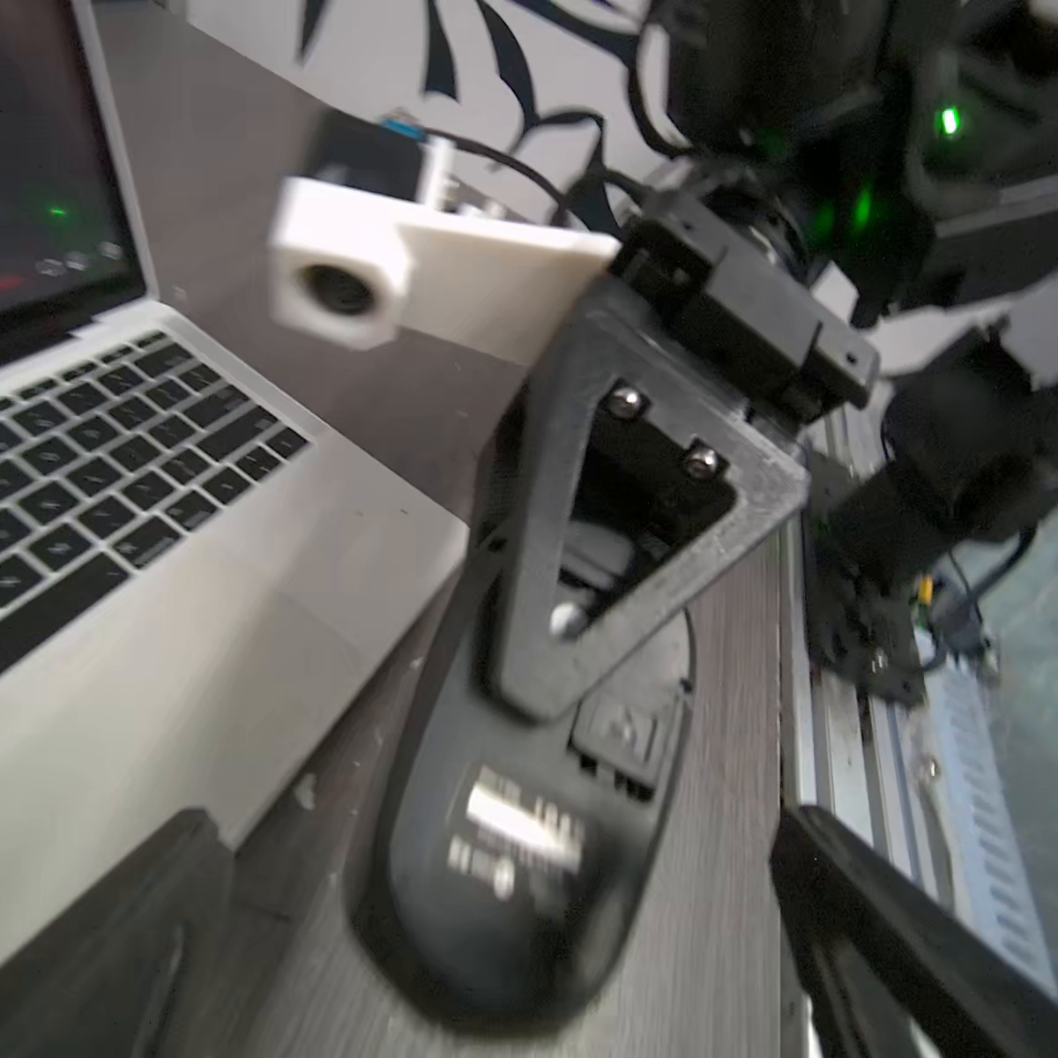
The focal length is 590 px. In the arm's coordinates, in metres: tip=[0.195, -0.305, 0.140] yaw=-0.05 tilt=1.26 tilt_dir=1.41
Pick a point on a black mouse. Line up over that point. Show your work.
Black mouse: pixel (528, 825)
Going straight down, the gripper lands at: (482, 850)
Error right in the picture ≈ 0.008 m
Error up in the picture ≈ 0.003 m
Picture right, in the arm's axes = (cos(yaw), sin(yaw)) = (cos(-0.05), sin(-0.05)) = (0.999, -0.050)
Picture up, in the arm's axes = (-sin(yaw), cos(yaw)) = (0.050, 0.999)
Move = error right × picture right + error up × picture up = 0.008 × (0.999, -0.050) + 0.003 × (0.050, 0.999) = (0.008, 0.003) m
New position = tip + move = (0.195, -0.305) + (0.008, 0.003) = (0.203, -0.302) m
Length of the move = √(0.008² + 0.003²) = 0.009 m
Lined up to begin with (within 0.02 m)? 0.009 < 0.02, so yes
